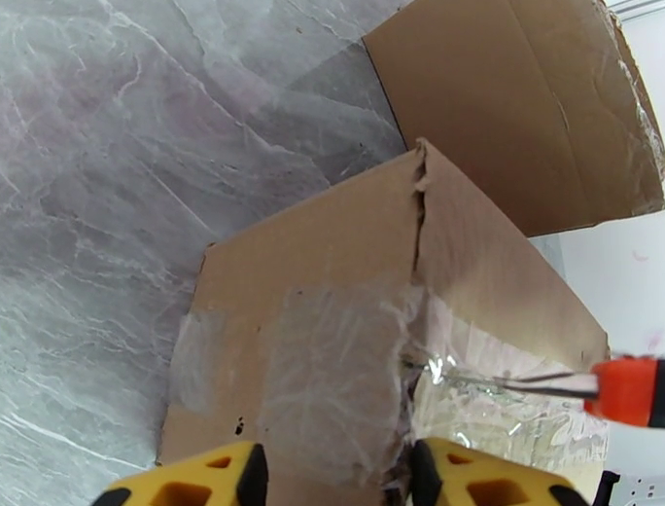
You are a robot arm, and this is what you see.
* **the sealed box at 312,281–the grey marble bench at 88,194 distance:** 6 in
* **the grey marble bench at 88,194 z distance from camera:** 8 in
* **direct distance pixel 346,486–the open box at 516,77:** 12 in
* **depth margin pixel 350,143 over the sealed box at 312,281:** 8 in
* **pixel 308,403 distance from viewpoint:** 5 in
